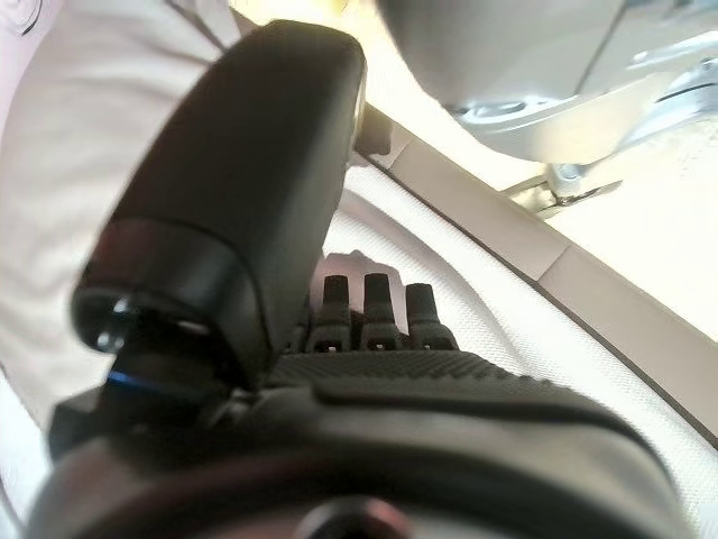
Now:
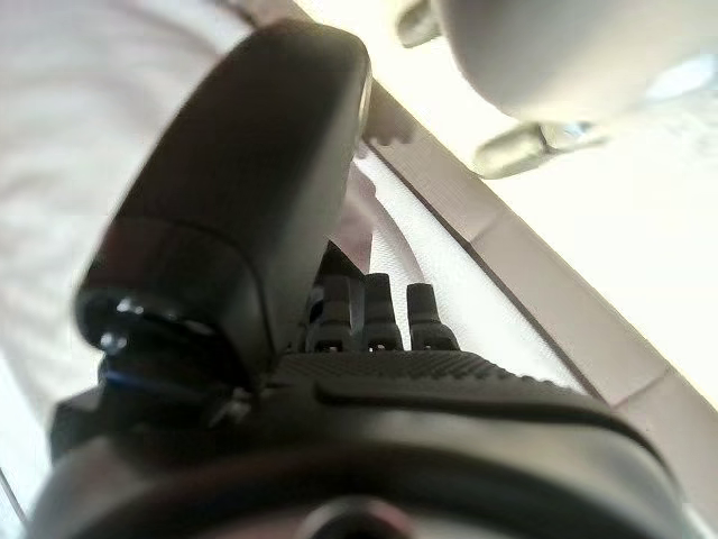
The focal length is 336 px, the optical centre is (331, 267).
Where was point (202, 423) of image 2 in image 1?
on the gripper
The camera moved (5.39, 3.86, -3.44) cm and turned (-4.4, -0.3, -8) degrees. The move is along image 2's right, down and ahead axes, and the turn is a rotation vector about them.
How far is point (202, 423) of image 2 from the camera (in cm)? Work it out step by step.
Same point in image 1: it moves with the camera, so can't triangulate
Estimated depth ≈ 5.5 cm
